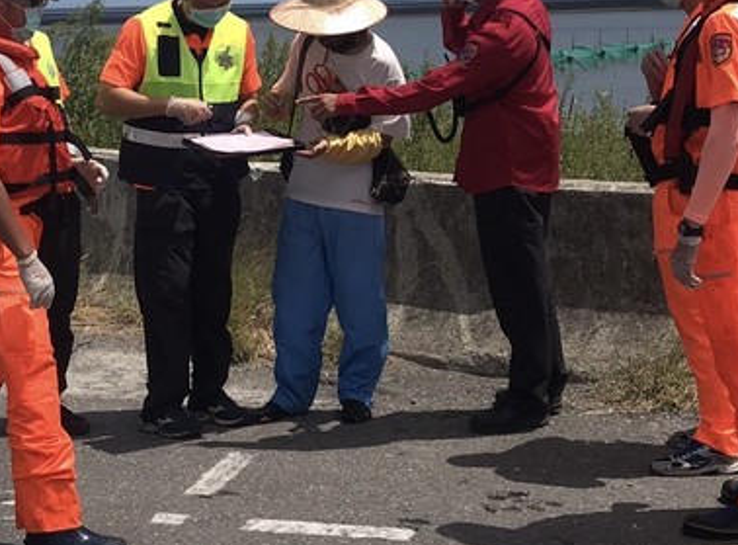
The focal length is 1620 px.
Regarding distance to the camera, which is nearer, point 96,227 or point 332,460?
point 332,460

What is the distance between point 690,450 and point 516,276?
3.43ft

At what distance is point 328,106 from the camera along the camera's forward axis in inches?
252

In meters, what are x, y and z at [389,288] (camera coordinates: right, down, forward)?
(0.10, 0.08, 7.83)

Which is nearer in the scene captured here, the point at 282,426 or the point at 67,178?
the point at 67,178

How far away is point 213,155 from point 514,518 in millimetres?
1917

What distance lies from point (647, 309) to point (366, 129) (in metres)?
1.52

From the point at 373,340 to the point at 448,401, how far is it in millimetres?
457

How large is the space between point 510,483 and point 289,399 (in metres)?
1.30

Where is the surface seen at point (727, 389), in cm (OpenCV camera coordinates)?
(123, 40, 560)

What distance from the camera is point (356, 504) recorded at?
18.3ft

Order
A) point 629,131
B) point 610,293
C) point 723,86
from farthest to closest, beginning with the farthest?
point 610,293 → point 629,131 → point 723,86

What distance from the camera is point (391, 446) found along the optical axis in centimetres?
636

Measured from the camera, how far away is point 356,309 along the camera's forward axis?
686 cm

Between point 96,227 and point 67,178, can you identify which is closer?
point 67,178

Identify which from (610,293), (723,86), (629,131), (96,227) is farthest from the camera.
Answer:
(96,227)

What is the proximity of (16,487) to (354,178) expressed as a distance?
7.48ft

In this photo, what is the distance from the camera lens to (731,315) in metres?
5.16

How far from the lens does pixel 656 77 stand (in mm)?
6020

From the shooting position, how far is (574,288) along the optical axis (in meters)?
7.33

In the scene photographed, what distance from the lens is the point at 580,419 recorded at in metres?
6.69

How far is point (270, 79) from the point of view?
11.9m

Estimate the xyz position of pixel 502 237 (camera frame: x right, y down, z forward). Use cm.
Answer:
(54, -14, 658)
